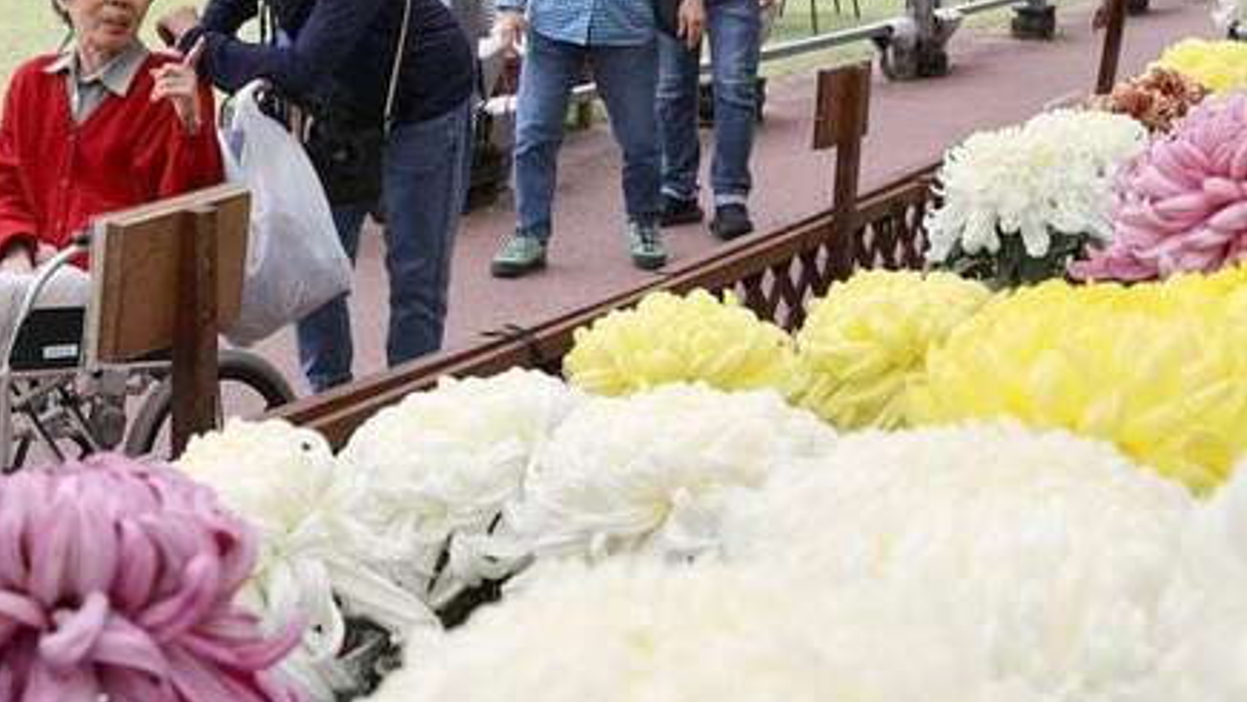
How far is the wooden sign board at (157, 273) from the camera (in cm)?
212.9
